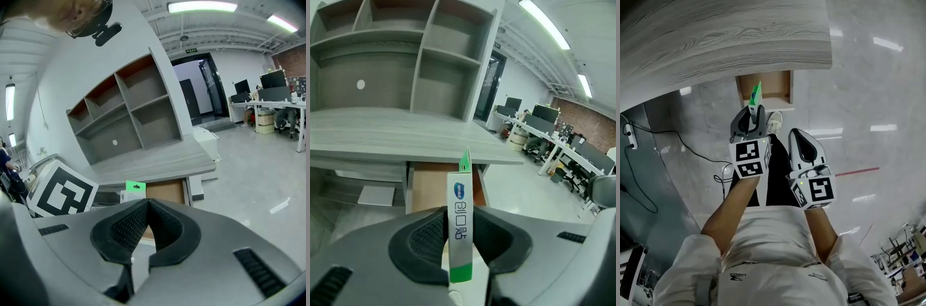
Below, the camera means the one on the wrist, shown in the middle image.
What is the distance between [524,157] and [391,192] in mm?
2753

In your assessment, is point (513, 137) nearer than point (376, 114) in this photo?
No

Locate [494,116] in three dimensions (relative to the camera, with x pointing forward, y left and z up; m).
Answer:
(3.461, -1.082, 1.265)

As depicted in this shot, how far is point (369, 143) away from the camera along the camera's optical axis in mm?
145

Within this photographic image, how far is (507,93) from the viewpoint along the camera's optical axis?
322.5 centimetres

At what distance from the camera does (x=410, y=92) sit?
0.447m

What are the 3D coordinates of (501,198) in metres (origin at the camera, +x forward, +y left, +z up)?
(1.127, -0.452, -0.528)

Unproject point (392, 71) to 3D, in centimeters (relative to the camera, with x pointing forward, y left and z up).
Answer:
(36.2, 32.9, 40.2)

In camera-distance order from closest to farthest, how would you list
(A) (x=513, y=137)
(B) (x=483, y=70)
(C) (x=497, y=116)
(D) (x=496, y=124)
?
(B) (x=483, y=70), (A) (x=513, y=137), (C) (x=497, y=116), (D) (x=496, y=124)

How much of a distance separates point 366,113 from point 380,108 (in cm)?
13.3

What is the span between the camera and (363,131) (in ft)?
0.576

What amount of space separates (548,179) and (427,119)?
254.5 centimetres

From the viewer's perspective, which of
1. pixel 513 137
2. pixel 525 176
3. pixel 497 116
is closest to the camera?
pixel 525 176

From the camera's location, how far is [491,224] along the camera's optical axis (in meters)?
0.072

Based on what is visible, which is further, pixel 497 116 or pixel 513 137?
pixel 497 116

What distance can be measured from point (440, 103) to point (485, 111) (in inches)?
129.38

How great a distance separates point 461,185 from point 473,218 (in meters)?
0.038

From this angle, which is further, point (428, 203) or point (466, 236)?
point (428, 203)

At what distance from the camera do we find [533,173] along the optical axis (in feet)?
6.220

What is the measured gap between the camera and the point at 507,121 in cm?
329.1

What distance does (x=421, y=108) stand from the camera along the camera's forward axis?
1.641ft

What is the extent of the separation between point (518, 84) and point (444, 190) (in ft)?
14.157

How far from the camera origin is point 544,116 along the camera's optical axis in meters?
1.882
